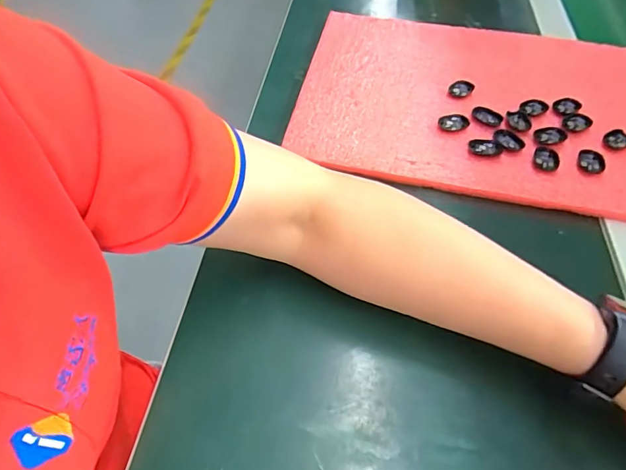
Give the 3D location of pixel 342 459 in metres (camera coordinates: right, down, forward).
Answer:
(0.016, 0.125, 0.272)

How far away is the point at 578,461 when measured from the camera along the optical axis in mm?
285

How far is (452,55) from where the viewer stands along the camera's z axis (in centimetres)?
50.9

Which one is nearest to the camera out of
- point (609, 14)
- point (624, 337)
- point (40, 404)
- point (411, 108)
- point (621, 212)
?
point (40, 404)

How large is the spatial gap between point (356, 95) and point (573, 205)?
0.685 ft

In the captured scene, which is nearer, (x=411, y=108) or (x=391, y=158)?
(x=391, y=158)

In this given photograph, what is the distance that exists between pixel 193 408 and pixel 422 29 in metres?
0.473

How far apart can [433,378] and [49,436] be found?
0.213 meters

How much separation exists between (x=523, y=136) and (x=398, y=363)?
9.86 inches

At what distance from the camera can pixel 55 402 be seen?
206 mm

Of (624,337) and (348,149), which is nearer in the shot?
(624,337)

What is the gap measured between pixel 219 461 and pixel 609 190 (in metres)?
0.358

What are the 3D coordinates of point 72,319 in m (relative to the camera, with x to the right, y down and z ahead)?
(-0.111, 0.039, 0.210)

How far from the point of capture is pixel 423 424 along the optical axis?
286mm

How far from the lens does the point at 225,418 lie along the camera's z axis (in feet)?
0.910

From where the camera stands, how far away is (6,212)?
0.556 feet

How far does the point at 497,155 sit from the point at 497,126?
38 millimetres

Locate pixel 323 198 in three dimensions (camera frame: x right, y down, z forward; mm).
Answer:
(5, -21, 265)

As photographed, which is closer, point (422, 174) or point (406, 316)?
point (406, 316)

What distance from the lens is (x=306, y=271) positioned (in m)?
0.310

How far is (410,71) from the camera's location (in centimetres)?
49.5

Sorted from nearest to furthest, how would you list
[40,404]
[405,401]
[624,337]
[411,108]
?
1. [40,404]
2. [624,337]
3. [405,401]
4. [411,108]

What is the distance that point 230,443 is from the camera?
0.887 feet
